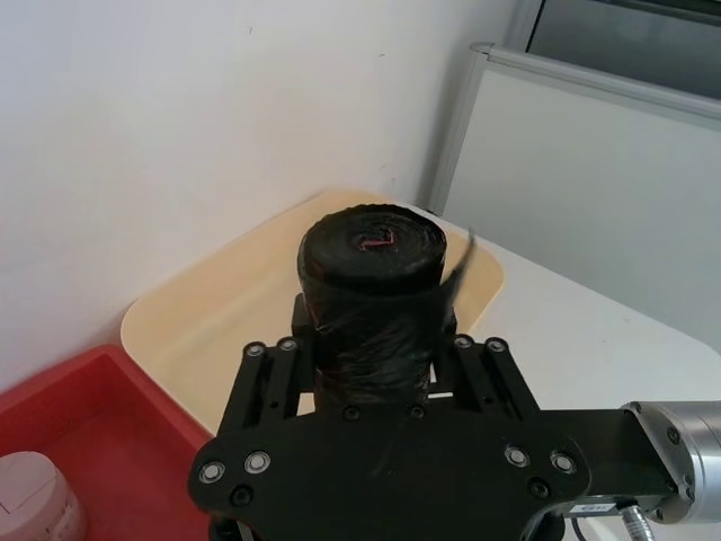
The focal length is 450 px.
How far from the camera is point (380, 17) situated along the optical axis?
1.621 feet

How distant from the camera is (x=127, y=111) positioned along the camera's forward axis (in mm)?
308

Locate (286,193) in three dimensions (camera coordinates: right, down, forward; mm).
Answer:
(-85, -91, 519)

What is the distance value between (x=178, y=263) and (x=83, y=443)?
0.562 feet

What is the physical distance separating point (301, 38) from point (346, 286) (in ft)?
1.155

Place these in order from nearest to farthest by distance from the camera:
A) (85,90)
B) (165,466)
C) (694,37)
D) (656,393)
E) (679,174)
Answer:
(85,90)
(165,466)
(656,393)
(679,174)
(694,37)

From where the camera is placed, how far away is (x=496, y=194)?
2.707ft

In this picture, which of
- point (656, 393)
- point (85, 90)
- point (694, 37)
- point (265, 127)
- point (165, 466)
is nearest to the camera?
point (85, 90)

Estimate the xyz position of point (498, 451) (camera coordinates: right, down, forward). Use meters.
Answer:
(0.033, 0.042, 0.104)

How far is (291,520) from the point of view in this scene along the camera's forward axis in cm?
9.0

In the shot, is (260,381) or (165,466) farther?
(165,466)

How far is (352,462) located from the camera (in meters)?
0.102

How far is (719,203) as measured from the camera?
66.0cm

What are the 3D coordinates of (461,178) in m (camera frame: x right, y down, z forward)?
(0.194, -0.176, 0.845)

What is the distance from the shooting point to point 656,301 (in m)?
0.785

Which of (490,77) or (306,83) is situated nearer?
(306,83)

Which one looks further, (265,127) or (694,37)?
(694,37)

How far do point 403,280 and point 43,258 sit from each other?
0.950 feet

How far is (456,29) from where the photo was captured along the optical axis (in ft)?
2.209

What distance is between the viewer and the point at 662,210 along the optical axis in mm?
701

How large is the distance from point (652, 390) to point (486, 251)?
0.244 m

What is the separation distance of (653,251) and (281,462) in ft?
2.706

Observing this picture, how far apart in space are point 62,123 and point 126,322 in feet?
0.585
